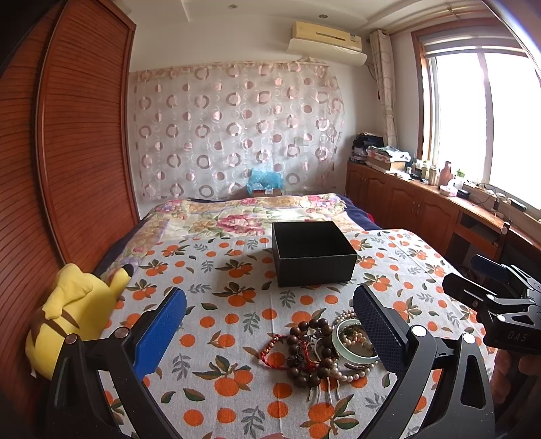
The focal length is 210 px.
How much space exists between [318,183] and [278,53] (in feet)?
5.076

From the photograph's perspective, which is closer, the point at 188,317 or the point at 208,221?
the point at 188,317

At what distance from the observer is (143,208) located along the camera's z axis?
80.22 inches

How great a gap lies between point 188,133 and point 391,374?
7.316ft

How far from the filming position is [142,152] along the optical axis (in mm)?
1788

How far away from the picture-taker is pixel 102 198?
792 mm

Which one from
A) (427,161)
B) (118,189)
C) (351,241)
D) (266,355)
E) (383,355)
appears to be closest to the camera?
(383,355)

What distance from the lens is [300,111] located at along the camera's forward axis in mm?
1913

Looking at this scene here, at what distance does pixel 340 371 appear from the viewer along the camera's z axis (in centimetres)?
18.9

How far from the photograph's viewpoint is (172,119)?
171.8 centimetres

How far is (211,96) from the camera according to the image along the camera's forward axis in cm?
170.0

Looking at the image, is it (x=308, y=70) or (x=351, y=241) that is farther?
(x=308, y=70)

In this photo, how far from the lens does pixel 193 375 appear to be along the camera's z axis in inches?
7.14

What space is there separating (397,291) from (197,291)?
33.8 centimetres

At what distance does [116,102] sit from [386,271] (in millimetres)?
1442

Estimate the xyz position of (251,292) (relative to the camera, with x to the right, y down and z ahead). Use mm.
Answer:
(-29, 99, 314)

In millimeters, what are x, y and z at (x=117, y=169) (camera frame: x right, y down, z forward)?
(-882, -350, 927)
